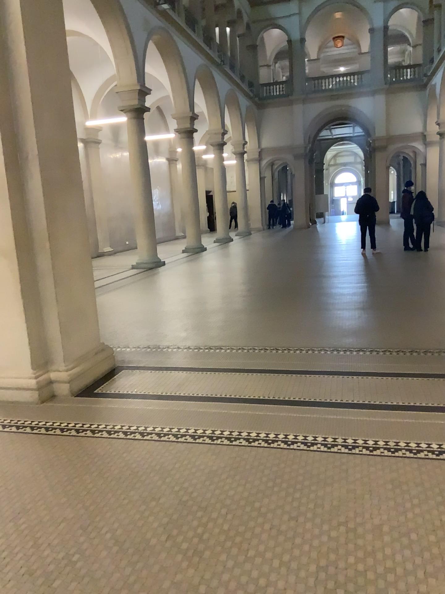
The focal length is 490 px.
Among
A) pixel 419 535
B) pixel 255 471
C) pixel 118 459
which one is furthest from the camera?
pixel 118 459

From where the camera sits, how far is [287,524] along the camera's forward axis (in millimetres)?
2357

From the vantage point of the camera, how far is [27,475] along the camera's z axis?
2953mm

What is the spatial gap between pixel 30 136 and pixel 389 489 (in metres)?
3.63

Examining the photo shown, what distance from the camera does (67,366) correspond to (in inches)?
172

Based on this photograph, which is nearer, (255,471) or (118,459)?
(255,471)

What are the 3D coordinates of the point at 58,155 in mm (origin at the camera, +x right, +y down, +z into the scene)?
(-1394, -1149, 4188)

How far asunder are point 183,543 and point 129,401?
1.88 m

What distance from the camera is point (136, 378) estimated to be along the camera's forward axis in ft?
15.0

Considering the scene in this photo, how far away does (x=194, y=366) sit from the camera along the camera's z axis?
475cm

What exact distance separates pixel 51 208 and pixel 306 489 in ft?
9.80

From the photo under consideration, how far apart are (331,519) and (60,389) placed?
2700 millimetres

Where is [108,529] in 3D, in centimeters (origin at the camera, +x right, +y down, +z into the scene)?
(-55, 116, 240)

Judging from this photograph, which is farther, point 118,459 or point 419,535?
point 118,459

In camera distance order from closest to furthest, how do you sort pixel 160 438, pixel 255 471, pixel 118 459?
pixel 255 471 → pixel 118 459 → pixel 160 438

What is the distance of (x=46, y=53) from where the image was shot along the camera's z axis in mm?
4027

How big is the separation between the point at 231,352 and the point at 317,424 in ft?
5.66

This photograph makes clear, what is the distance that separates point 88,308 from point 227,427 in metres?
2.03

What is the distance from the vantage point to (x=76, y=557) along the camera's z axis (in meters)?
2.22

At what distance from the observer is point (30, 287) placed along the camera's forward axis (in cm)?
412

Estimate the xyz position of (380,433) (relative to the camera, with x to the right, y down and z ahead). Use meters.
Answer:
(1.03, 0.93, 3.18)

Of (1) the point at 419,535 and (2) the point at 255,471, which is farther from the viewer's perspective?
(2) the point at 255,471

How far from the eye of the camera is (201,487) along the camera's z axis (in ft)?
8.91
